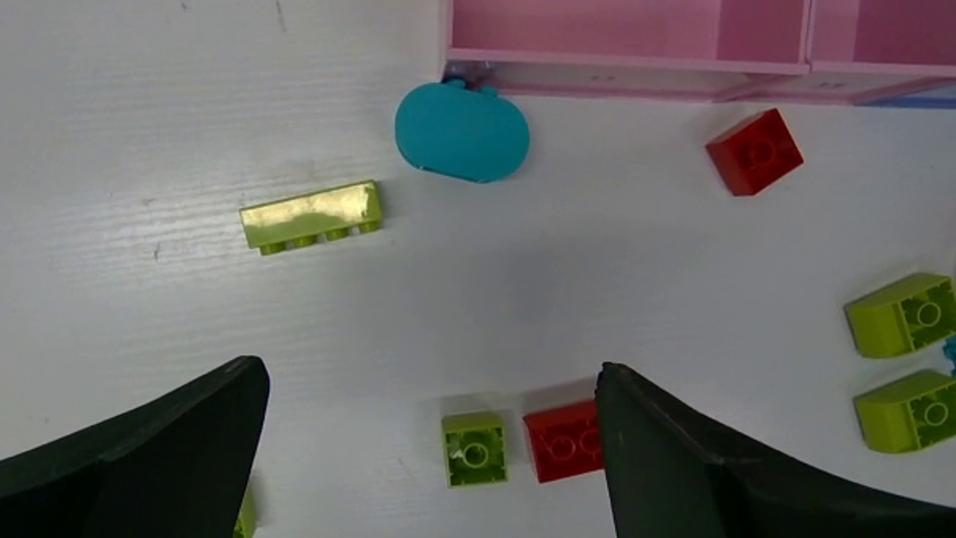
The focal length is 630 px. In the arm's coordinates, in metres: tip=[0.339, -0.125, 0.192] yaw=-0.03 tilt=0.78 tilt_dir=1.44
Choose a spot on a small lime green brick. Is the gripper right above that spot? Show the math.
Small lime green brick: pixel (471, 437)
Going straight down, the gripper lands at: (405, 299)
Error right in the picture ≈ 0.033 m
Error up in the picture ≈ -0.070 m
Picture right, in the arm's axes = (cos(yaw), sin(yaw)) = (cos(-0.03), sin(-0.03)) = (1.000, -0.030)
Picture up, in the arm's axes = (-sin(yaw), cos(yaw)) = (0.030, 1.000)
Move = error right × picture right + error up × picture up = 0.033 × (1.000, -0.030) + (-0.070) × (0.030, 1.000) = (0.031, -0.071) m
New position = tip + move = (0.339, -0.125) + (0.031, -0.071) = (0.370, -0.196) m
Length of the move = √(0.031² + (-0.071)²) = 0.077 m
Lined up (within 0.02 m)? 0.077 ≥ 0.02, so no
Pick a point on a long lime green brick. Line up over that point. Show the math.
Long lime green brick: pixel (909, 315)
Going straight down, the gripper lands at: (405, 299)
Error right in the picture ≈ 0.269 m
Error up in the picture ≈ -0.008 m
Picture right, in the arm's axes = (cos(yaw), sin(yaw)) = (cos(-0.03), sin(-0.03)) = (1.000, -0.030)
Picture up, in the arm's axes = (-sin(yaw), cos(yaw)) = (0.030, 1.000)
Move = error right × picture right + error up × picture up = 0.269 × (1.000, -0.030) + (-0.008) × (0.030, 1.000) = (0.269, -0.016) m
New position = tip + move = (0.339, -0.125) + (0.269, -0.016) = (0.608, -0.141) m
Length of the move = √(0.269² + (-0.016)²) = 0.269 m
Lined up to begin with (within 0.02 m)? 0.269 ≥ 0.02, so no
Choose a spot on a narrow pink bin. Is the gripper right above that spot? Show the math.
Narrow pink bin: pixel (690, 8)
Going straight down, the gripper lands at: (405, 299)
Error right in the picture ≈ 0.146 m
Error up in the picture ≈ 0.149 m
Picture right, in the arm's axes = (cos(yaw), sin(yaw)) = (cos(-0.03), sin(-0.03)) = (1.000, -0.030)
Picture up, in the arm's axes = (-sin(yaw), cos(yaw)) = (0.030, 1.000)
Move = error right × picture right + error up × picture up = 0.146 × (1.000, -0.030) + 0.149 × (0.030, 1.000) = (0.150, 0.145) m
New position = tip + move = (0.339, -0.125) + (0.150, 0.145) = (0.489, 0.020) m
Length of the move = √(0.150² + 0.145²) = 0.209 m
Lined up (within 0.02 m)? 0.209 ≥ 0.02, so no
